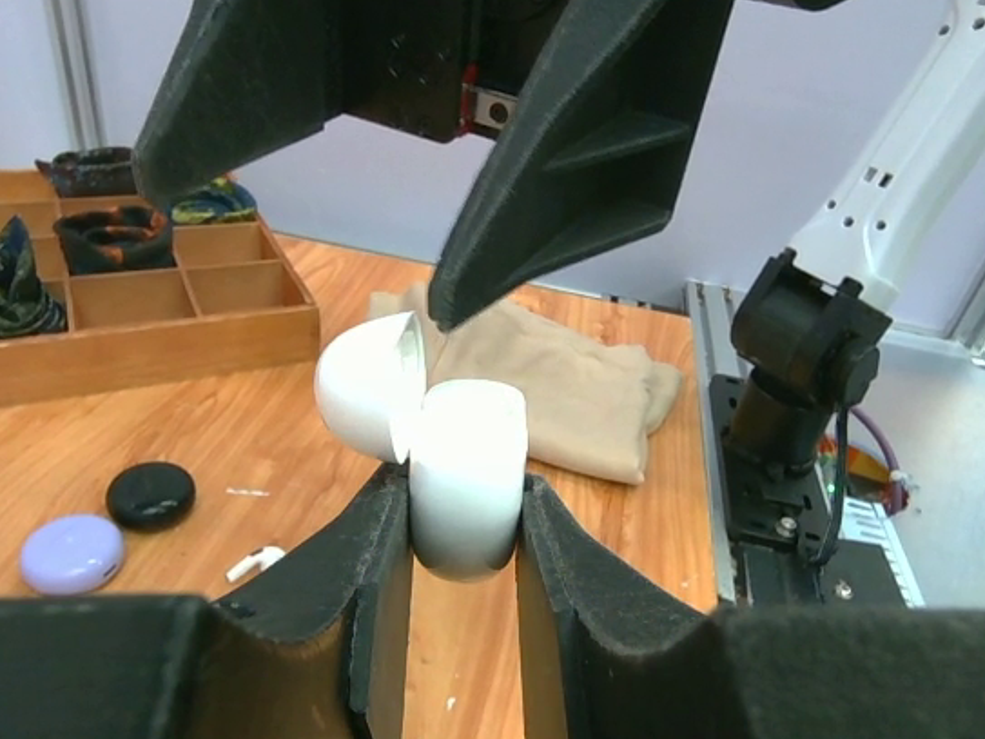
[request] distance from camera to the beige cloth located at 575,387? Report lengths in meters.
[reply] Looks like 0.540 m.
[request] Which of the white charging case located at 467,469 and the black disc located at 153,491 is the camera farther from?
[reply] The black disc is more distant.
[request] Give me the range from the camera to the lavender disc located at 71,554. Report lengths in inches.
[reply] Close to 14.3 in.
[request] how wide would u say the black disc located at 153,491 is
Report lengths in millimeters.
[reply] Best guess: 48 mm.
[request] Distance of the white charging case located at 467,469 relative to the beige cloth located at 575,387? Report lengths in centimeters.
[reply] Straight line: 43.3 cm.
